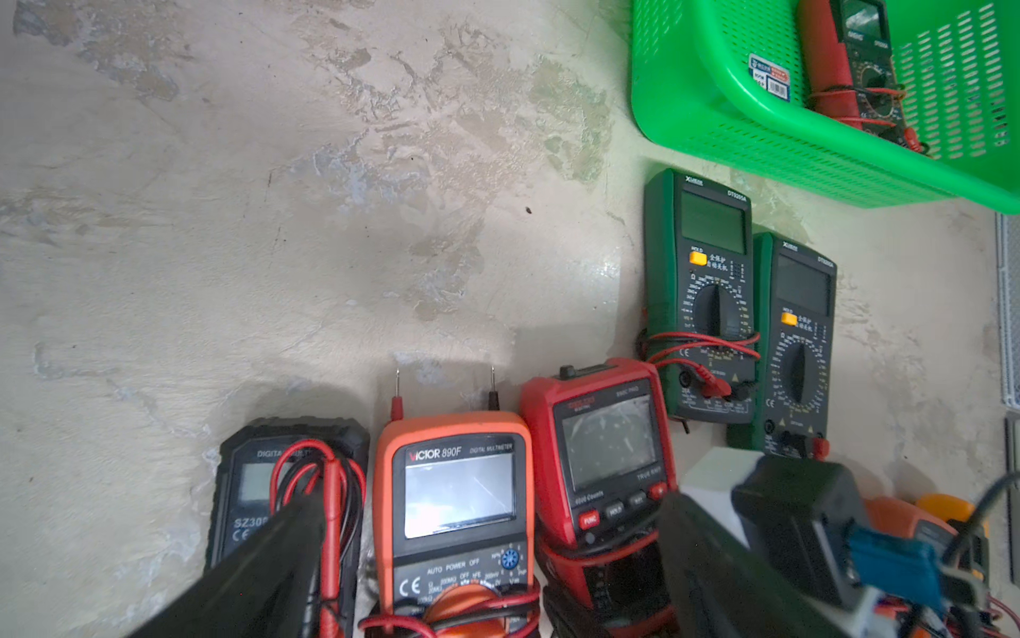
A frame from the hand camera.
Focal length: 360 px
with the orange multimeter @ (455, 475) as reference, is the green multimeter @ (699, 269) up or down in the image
up
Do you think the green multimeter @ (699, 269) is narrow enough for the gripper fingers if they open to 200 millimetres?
yes
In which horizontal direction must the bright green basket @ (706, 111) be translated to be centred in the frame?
left
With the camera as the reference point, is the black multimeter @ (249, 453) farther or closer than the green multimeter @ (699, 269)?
closer
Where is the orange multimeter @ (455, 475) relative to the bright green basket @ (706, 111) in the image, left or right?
left
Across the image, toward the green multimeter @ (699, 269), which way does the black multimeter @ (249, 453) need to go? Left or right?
right
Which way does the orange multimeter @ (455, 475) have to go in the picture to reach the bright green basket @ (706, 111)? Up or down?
up
